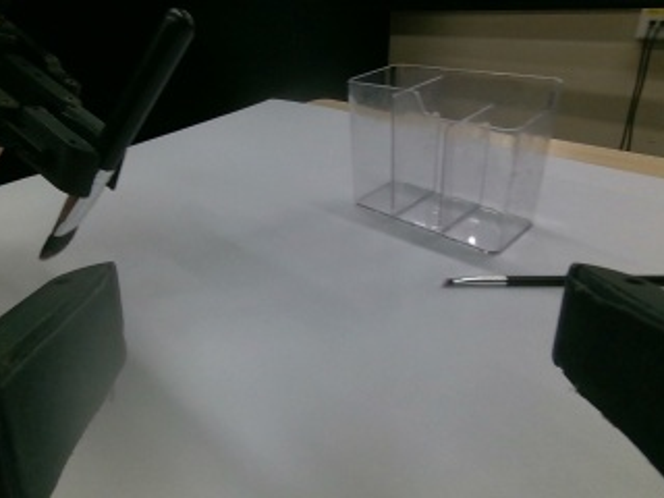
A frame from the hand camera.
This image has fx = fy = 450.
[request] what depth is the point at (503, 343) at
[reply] 24.0 cm
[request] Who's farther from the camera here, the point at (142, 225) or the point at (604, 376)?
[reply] the point at (142, 225)
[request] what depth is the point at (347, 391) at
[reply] 21.8 cm
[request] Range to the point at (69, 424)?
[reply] 6.4 cm
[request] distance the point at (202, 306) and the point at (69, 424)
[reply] 21.9 cm
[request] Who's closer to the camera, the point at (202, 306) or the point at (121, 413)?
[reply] the point at (121, 413)
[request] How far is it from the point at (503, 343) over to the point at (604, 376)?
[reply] 16.8 cm
